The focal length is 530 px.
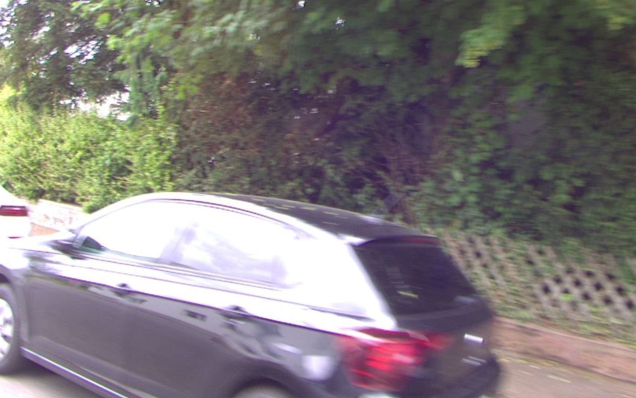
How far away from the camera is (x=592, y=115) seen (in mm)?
4865

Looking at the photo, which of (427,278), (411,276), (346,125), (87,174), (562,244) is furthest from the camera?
(87,174)

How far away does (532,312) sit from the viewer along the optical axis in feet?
17.4

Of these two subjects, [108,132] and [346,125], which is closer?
[346,125]

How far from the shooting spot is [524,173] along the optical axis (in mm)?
5452

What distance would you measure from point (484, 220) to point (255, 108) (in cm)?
357

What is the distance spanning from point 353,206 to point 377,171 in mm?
787

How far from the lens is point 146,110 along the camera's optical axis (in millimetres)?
8738

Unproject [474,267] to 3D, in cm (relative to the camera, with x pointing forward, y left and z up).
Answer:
(574, -174, -72)

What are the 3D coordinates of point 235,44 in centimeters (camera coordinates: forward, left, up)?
(570, 86, 157)

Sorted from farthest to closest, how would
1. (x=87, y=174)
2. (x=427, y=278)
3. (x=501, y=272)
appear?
(x=87, y=174)
(x=501, y=272)
(x=427, y=278)

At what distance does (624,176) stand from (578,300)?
48.9 inches

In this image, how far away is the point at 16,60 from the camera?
11067mm

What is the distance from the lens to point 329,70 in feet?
20.7

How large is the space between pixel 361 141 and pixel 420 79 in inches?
51.1

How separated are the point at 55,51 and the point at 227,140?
4778 millimetres

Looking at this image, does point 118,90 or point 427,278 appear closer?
point 427,278

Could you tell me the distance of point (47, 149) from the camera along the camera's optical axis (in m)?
10.4

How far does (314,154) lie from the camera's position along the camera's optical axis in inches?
308

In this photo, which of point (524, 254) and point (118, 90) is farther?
point (118, 90)

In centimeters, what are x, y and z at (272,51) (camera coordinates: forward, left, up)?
(534, 45, 141)

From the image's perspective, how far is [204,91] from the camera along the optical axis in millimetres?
8033

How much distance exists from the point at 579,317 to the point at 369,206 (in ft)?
8.91
